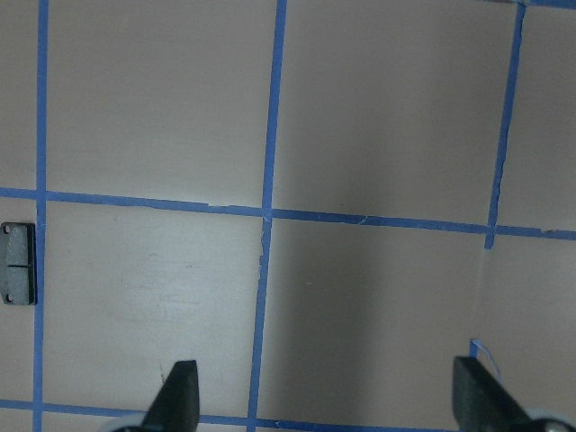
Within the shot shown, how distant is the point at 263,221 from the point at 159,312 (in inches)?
5.97

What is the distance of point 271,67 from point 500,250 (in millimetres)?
315

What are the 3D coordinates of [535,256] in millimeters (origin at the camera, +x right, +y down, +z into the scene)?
(267, 45, 457)

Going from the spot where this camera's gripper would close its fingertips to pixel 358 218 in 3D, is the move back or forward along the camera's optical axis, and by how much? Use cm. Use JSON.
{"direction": "forward", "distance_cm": 28.8}

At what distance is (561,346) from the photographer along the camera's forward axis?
18.46 inches

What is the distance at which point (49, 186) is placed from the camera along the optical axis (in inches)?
17.29

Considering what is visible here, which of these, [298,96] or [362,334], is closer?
[298,96]

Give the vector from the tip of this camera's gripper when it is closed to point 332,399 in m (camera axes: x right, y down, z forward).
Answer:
(0.034, 0.150, 0.310)

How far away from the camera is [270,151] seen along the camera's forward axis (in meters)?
0.439

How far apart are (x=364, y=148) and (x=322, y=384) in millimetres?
266

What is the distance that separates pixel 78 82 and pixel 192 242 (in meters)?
0.202

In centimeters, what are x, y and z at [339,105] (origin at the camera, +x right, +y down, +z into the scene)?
(5.0, -11.5, 43.5)

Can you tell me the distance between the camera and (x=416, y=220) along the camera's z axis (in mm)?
450

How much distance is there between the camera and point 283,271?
0.453 m

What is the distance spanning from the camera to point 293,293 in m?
0.456

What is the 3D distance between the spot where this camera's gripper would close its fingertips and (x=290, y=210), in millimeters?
293

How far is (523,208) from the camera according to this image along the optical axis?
45.1 centimetres

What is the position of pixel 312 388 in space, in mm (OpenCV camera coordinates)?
(23, 195, 469)

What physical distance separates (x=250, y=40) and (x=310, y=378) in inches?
14.56

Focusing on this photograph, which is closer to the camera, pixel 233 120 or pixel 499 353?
pixel 233 120

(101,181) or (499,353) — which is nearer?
(101,181)

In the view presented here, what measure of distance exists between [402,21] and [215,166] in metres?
0.245

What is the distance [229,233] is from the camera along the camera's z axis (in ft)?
1.470

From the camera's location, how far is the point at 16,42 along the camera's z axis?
42.2cm

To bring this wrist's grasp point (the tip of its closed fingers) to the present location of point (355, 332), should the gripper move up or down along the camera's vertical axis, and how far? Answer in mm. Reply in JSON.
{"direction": "down", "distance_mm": 72}
